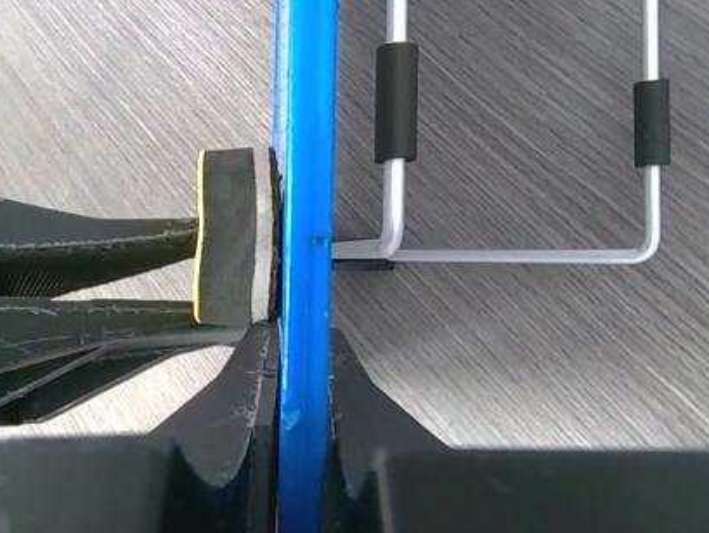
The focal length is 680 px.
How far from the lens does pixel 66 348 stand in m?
0.150

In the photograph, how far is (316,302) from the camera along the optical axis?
0.281 ft

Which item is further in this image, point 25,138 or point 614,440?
point 25,138

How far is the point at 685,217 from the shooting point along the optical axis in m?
0.231

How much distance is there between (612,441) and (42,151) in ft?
1.118

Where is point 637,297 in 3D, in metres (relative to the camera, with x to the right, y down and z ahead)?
(0.096, 0.011, 0.238)

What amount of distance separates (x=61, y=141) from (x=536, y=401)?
29.8 centimetres

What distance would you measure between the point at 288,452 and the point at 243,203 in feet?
0.251

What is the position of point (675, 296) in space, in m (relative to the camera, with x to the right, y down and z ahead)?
(0.107, 0.010, 0.232)

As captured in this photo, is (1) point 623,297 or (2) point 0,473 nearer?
(2) point 0,473

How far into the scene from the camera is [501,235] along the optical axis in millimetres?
260

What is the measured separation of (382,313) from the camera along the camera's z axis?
0.285 m

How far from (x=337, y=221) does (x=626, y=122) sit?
0.123 meters

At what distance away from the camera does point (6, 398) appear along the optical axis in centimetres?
16.7

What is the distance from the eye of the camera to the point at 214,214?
0.492 ft

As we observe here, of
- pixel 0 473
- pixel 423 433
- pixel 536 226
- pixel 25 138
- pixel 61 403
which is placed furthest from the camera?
pixel 25 138

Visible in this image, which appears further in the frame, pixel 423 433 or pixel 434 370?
pixel 434 370

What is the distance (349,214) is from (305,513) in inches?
8.40

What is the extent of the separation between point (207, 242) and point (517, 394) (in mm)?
151

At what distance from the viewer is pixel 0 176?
414mm

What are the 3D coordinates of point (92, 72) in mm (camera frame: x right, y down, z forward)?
(-148, -109, 373)

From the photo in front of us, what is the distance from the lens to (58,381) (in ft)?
0.605

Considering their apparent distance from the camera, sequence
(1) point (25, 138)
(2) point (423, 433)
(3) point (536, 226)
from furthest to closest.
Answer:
1. (1) point (25, 138)
2. (3) point (536, 226)
3. (2) point (423, 433)
